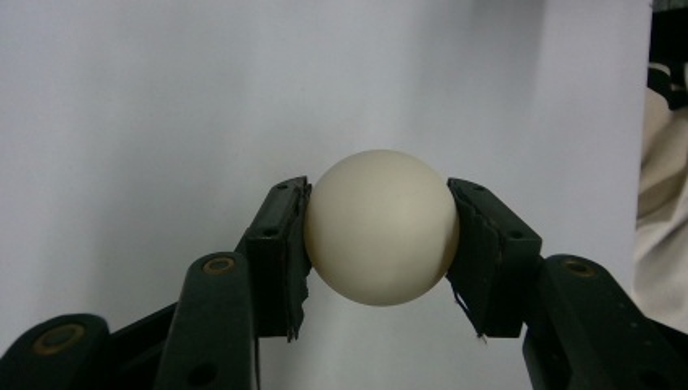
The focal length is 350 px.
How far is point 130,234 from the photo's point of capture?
15.7 cm

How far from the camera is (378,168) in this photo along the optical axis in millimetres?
75

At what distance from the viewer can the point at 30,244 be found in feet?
0.497

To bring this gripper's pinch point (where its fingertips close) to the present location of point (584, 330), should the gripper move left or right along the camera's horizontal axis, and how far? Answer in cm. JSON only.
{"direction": "right", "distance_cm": 2.2}

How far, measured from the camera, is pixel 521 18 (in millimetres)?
188

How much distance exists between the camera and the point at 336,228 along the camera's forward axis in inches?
2.86

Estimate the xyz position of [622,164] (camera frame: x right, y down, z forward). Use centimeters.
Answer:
(15.3, -1.7, 19.2)

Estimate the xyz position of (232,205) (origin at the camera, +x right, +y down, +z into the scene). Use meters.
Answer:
(-0.052, 0.005, 0.164)

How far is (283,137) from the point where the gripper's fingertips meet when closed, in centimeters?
7.6

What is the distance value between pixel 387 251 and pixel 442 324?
0.124 m

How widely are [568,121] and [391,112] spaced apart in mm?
98

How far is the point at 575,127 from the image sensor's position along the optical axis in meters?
0.189

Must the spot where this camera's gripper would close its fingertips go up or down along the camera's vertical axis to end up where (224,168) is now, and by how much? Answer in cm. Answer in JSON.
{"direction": "up", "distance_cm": 2.0}

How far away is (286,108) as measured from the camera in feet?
0.555

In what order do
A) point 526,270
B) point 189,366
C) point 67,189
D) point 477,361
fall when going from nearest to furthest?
point 189,366 < point 526,270 < point 67,189 < point 477,361

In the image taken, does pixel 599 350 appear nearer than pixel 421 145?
Yes

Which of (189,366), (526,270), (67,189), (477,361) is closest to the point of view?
(189,366)

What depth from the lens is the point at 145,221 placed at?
0.158 m

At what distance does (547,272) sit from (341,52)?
0.480 feet

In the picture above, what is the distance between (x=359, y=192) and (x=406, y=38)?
13.6 centimetres

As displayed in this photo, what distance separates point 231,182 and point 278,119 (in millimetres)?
37

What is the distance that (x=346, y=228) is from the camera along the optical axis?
71 millimetres

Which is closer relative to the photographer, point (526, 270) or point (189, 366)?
point (189, 366)

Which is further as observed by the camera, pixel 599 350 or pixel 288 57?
pixel 288 57

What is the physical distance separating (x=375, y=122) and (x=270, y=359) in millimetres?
123

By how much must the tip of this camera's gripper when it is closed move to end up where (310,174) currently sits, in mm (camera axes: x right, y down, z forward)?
(-26, -17, 56)

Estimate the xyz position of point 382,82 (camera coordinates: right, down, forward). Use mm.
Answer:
(19, -57, 176)
